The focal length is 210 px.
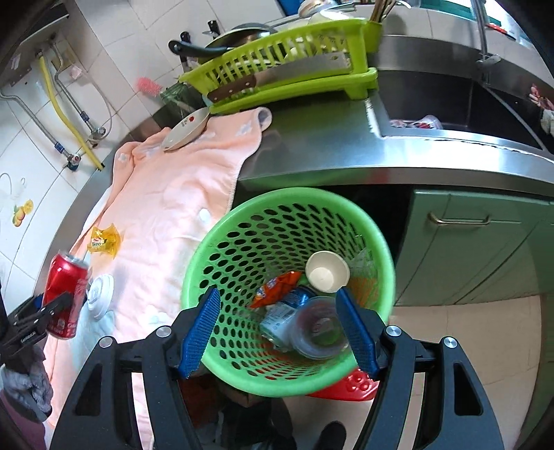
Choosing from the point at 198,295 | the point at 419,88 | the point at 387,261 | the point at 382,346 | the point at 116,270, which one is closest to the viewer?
the point at 382,346

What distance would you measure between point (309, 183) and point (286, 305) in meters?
0.20

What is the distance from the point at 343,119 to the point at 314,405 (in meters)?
0.96

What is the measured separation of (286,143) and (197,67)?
277 mm

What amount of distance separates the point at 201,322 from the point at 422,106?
780 millimetres

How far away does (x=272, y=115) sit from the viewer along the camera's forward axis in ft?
1.34

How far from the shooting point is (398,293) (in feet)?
1.92

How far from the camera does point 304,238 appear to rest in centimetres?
37.5

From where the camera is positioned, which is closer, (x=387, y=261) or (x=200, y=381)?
(x=387, y=261)

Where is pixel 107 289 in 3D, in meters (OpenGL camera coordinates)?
(-0.296, -0.095, -0.280)

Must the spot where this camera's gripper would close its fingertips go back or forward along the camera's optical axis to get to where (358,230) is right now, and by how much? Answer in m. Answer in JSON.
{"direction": "forward", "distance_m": 0.123}

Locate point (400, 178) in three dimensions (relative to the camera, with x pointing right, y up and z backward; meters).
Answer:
(0.163, 0.075, -0.239)

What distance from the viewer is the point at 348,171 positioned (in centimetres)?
25.8

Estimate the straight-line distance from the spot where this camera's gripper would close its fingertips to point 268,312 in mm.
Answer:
246

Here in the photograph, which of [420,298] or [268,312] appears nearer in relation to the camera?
[268,312]

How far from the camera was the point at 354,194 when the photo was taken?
0.30 m

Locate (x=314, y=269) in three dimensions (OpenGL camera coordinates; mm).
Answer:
(65, -57, -348)

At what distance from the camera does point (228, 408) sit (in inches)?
24.02

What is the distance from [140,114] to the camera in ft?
1.82

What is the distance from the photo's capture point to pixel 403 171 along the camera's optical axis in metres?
0.23

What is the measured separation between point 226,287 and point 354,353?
0.30 m

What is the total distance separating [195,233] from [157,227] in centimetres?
7.9

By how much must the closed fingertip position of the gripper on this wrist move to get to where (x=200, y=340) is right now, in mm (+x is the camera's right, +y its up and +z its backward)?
(-35, -10, 47)

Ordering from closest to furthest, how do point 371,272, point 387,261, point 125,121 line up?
1. point 387,261
2. point 371,272
3. point 125,121

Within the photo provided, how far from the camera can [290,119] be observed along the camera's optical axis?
376 mm

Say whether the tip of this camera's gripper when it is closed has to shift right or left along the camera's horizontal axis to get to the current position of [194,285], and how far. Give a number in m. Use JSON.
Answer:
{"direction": "left", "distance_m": 0.117}

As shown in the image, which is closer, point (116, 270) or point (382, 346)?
point (382, 346)
